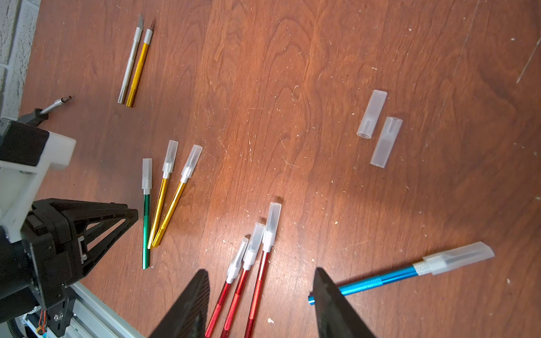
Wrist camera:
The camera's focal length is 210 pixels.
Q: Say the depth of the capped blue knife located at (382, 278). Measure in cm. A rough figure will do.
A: 18 cm.
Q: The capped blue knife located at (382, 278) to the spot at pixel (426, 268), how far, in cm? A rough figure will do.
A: 3 cm.
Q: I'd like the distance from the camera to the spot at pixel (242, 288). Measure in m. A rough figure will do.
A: 0.22 m.
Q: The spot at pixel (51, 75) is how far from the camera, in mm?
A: 406 mm.
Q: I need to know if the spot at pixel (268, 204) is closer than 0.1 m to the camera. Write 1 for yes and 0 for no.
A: 0
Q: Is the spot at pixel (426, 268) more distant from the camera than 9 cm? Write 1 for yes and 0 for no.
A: 1
